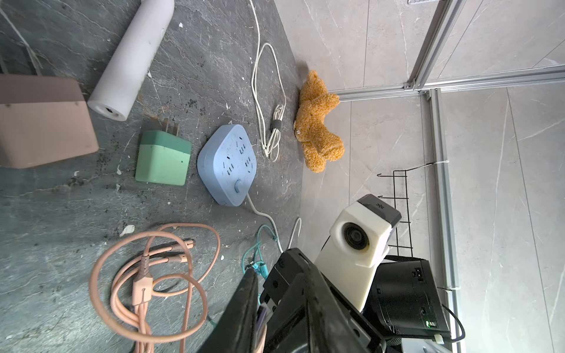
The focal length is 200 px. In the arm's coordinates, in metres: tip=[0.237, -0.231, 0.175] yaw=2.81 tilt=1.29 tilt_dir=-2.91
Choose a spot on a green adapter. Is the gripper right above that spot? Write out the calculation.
Green adapter: at (163, 156)
Spot straight below the gripper: (79, 246)
Error right in the image ~ 0.043 m
Error up in the image ~ 0.069 m
Image right, in the arm's axes = (cos(yaw), sin(yaw)) = (cos(2.81), sin(2.81)) = (-0.946, 0.326)
Image up, in the arm's axes = (-sin(yaw), cos(yaw)) = (-0.326, -0.946)
Move = error right * image right + error up * image up = 0.043 * (-0.946, 0.326) + 0.069 * (-0.326, -0.946) = (-0.063, -0.051) m
Goal = tip + move = (0.237, -0.231) + (-0.063, -0.051) = (0.174, -0.282) m
Distance to move = sqrt((-0.063)**2 + (-0.051)**2) = 0.081 m
Lined up (within 0.02 m)? 0.081 >= 0.02, so no
